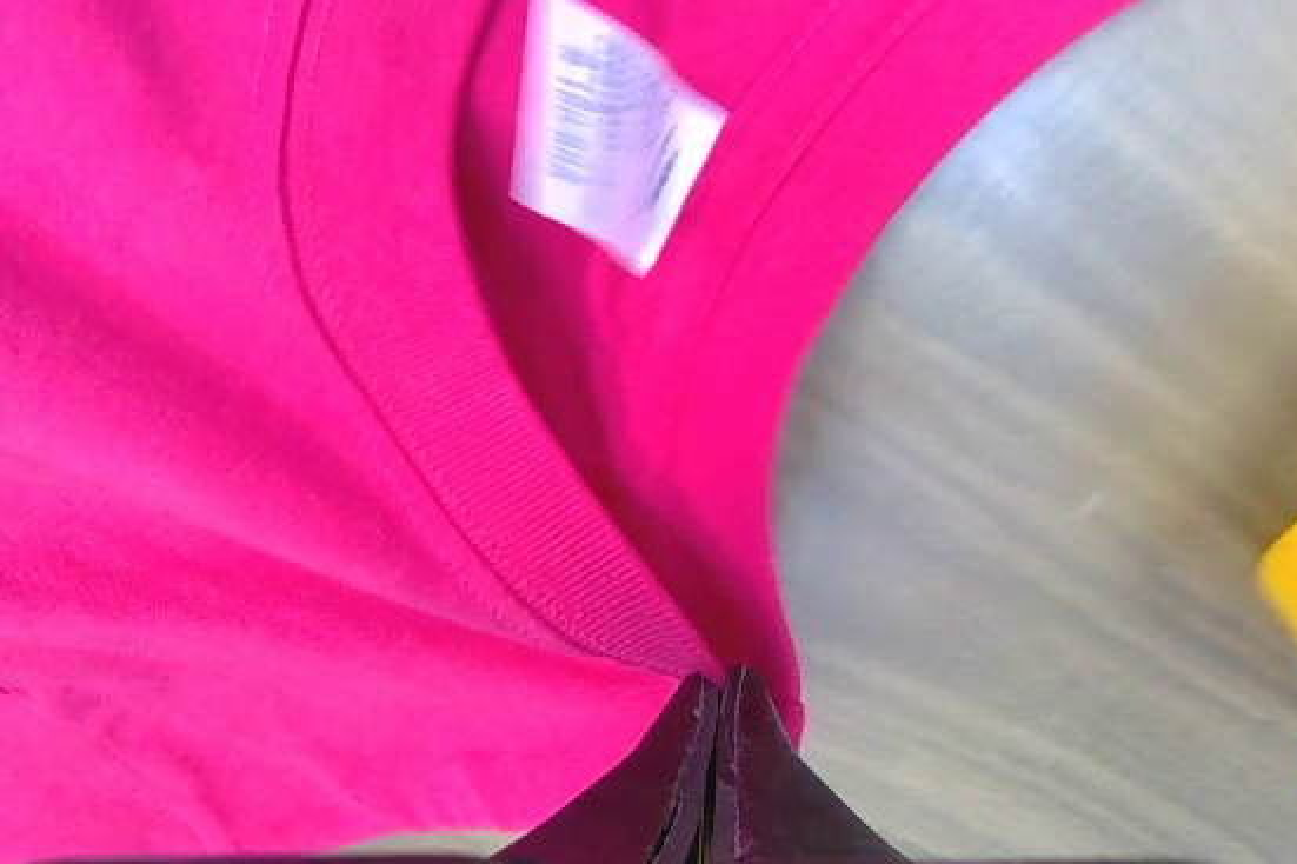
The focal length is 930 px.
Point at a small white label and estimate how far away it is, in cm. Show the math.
Position in the image: (615, 133)
Opposite edges: (543, 214), (646, 42)
Size in pixels = √((646 - 543)² + (214 - 42)²) = 200 px
Physical size ≈ 2.7 cm
Distance from the camera = focal length · physical size / size in pixels = 930 · 2.7 / 200 = 12.6 cm
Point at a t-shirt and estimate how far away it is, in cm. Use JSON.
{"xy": [389, 455], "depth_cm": 14.5}
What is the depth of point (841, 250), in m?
0.145
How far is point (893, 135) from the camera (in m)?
0.137
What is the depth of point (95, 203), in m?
0.125
